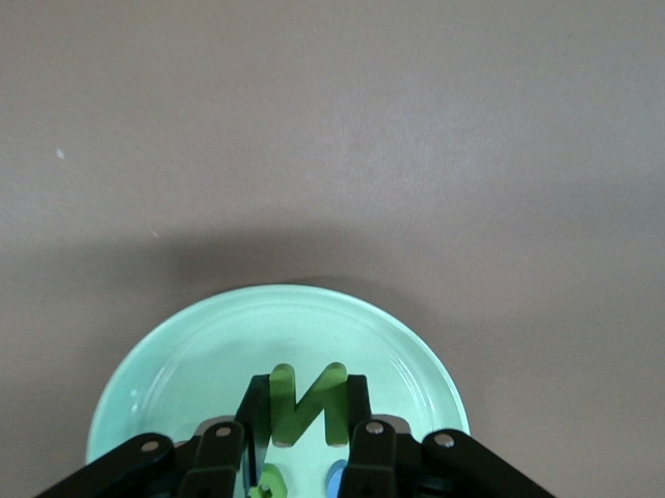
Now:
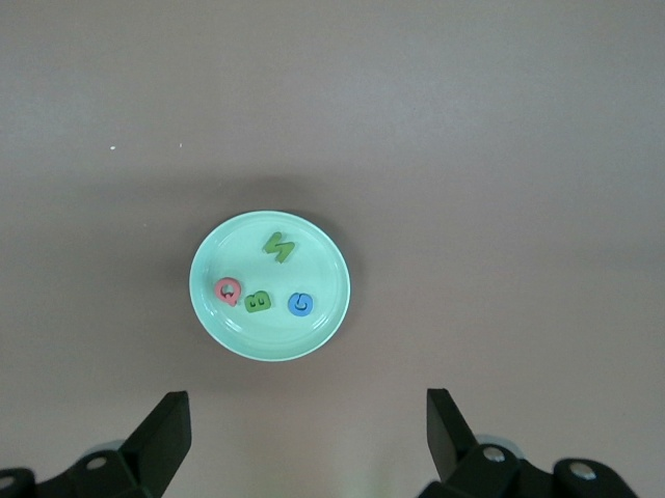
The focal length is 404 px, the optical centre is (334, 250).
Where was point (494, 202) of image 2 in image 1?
out of view
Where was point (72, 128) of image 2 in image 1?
out of view
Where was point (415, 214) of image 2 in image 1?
[583, 263]
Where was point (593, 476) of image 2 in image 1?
on the gripper
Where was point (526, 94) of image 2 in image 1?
out of view
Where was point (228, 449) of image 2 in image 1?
out of view
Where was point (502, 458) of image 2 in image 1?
on the gripper
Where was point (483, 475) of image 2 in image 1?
on the gripper
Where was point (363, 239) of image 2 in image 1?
[477, 327]
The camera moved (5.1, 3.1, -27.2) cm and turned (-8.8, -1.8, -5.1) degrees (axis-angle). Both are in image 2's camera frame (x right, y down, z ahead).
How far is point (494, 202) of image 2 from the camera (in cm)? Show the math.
Same point in image 1: out of view, so can't triangulate
Depth by eye ≈ 49.3 cm
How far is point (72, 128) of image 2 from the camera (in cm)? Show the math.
Same point in image 1: out of view, so can't triangulate
Depth by eye ≈ 47.0 cm
